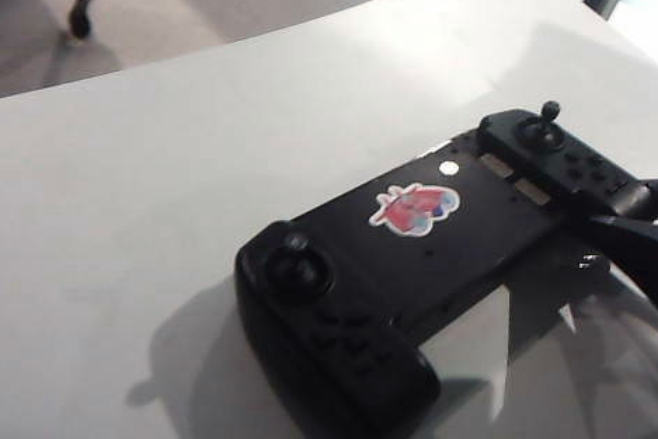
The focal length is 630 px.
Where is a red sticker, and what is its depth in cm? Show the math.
Position in the image: (410, 211)
Edge pixels: (378, 204), (448, 214)
Size in pixels = sqrt((448 - 378)**2 + (214 - 204)**2) = 71 px
Physical size ~ 3.7 cm
Depth = focal length * physical size / size in pixels = 630 * 3.7 / 71 = 32.8 cm
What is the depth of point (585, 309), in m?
0.349
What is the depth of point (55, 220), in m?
0.308
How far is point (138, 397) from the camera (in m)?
0.265
